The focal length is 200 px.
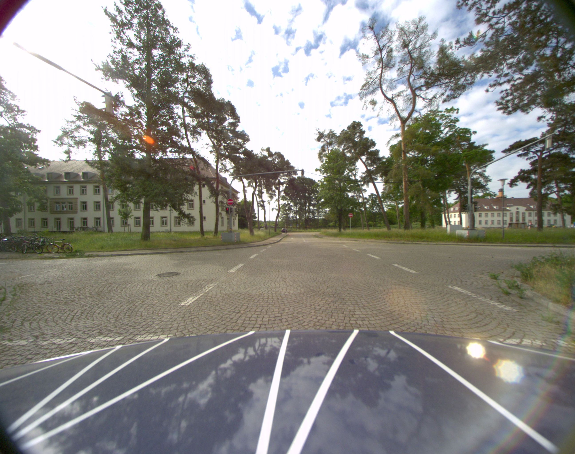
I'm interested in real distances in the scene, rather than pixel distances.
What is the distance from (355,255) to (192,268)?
26.7 ft

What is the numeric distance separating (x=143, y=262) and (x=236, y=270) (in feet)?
18.7

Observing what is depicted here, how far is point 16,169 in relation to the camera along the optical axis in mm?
17796

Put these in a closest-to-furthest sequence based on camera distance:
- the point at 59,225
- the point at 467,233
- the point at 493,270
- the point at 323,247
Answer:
the point at 493,270 → the point at 323,247 → the point at 467,233 → the point at 59,225

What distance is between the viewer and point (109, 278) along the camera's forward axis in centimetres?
701

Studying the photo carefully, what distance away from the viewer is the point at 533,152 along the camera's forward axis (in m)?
24.4

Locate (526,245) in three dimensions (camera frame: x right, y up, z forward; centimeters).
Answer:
(1803, -125, 1527)

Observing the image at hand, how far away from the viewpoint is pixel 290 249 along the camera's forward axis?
14.9m

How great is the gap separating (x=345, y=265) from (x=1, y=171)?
2672 centimetres

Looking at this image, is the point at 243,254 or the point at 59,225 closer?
the point at 243,254

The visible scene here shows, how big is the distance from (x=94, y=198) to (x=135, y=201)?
143ft

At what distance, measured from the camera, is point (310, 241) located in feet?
73.6

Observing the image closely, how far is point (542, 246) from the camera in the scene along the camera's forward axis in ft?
48.9

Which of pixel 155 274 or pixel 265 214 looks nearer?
pixel 155 274

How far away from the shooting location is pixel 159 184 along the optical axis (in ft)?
52.6

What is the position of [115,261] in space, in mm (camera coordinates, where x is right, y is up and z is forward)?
(-9053, -1687, 10533)

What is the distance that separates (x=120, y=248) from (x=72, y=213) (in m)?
46.2

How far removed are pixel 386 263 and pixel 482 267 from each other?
3.33 meters

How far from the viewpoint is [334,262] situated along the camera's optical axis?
917 centimetres

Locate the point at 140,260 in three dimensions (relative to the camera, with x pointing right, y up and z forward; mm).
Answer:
(-7730, -1649, 10561)

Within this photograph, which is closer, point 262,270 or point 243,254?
point 262,270

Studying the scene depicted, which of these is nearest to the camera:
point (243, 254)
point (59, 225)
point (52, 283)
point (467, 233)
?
point (52, 283)

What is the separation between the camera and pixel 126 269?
8476 millimetres
